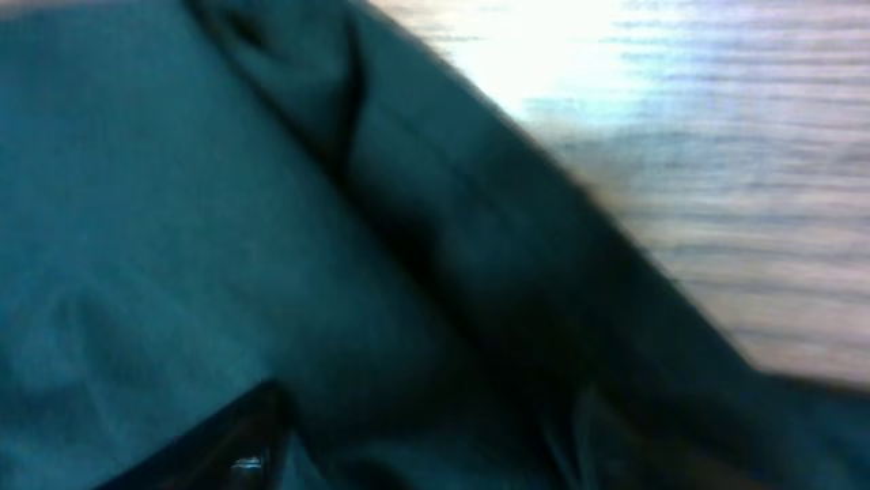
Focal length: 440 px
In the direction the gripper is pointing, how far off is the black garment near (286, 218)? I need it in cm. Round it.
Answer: About 4 cm
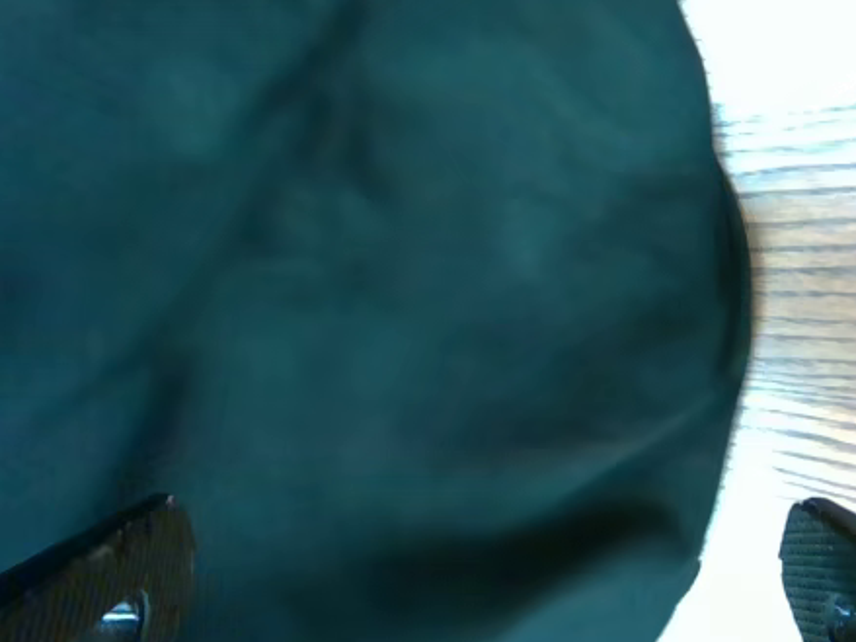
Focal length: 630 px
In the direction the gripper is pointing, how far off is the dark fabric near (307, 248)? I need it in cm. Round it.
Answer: About 19 cm
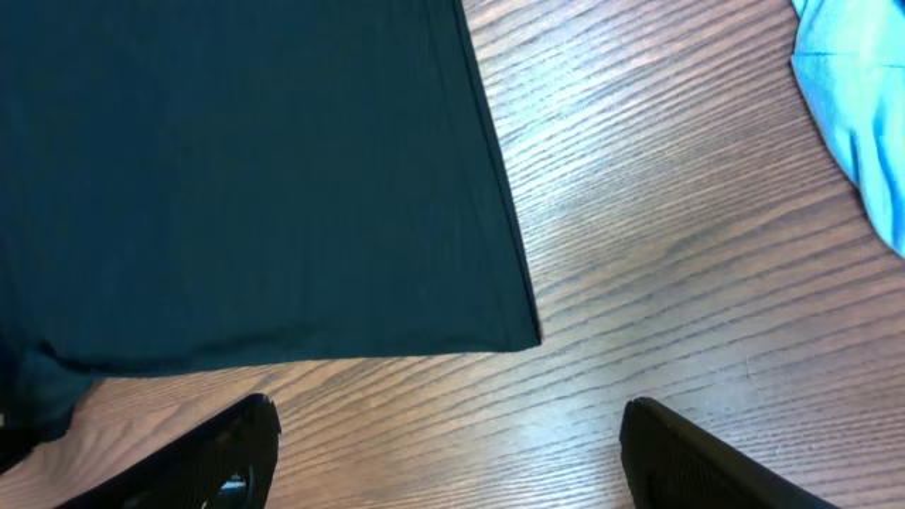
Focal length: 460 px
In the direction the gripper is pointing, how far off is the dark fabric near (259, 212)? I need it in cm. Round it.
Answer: About 24 cm
